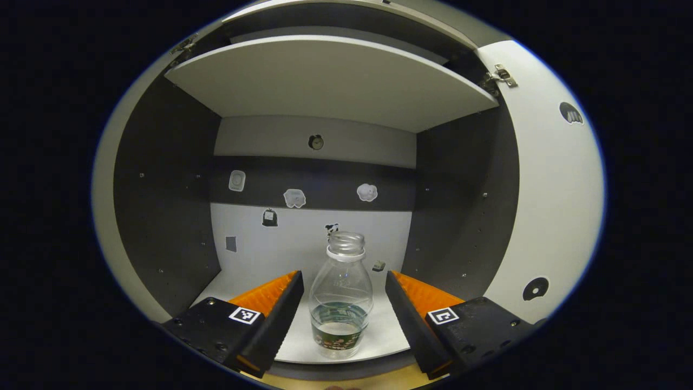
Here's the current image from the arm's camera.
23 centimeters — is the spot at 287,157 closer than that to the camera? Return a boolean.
false
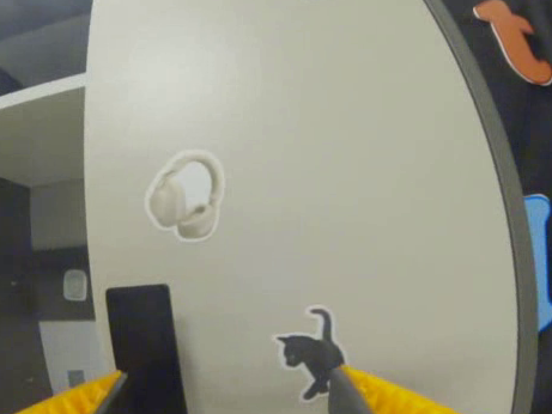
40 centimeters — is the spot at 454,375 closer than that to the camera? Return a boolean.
true
